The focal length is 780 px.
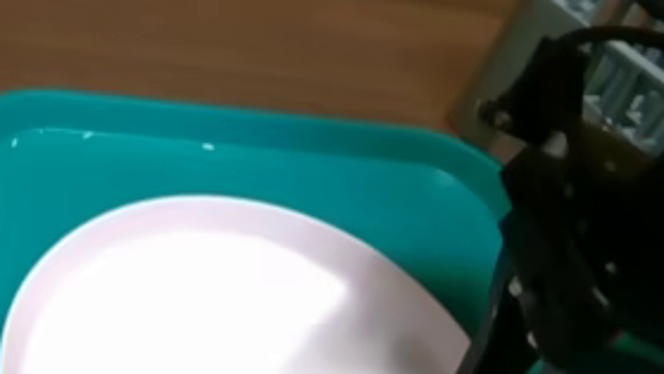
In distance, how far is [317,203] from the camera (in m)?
0.40

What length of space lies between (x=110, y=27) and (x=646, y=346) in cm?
36.2

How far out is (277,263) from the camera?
1.127 ft

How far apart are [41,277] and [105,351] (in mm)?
37

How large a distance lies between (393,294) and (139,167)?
0.14m

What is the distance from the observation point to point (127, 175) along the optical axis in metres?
0.37

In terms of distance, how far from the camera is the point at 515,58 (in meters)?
0.48

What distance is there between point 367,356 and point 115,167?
0.492ft

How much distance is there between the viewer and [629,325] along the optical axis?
23.2 centimetres

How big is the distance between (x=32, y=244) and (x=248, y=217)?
96 millimetres

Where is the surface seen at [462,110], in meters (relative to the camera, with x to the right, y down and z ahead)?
(0.081, -0.050, 0.520)

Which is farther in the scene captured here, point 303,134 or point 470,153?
point 470,153

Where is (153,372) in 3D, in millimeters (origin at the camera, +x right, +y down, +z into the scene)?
(-66, 68, 281)

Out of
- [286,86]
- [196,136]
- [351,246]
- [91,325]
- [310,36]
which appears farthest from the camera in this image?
[310,36]

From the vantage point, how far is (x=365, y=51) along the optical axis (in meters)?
0.57

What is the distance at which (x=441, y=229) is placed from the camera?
1.382 ft

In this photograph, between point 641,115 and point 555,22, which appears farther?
point 555,22

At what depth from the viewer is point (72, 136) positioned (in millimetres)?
377

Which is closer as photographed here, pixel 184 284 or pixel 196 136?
pixel 184 284

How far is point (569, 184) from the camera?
261mm

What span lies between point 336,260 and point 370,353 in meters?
0.04

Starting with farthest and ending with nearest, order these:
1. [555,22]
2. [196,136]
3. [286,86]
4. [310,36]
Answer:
1. [310,36]
2. [286,86]
3. [555,22]
4. [196,136]

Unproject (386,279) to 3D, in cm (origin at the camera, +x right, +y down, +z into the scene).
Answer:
(2.2, 3.9, 34.2)
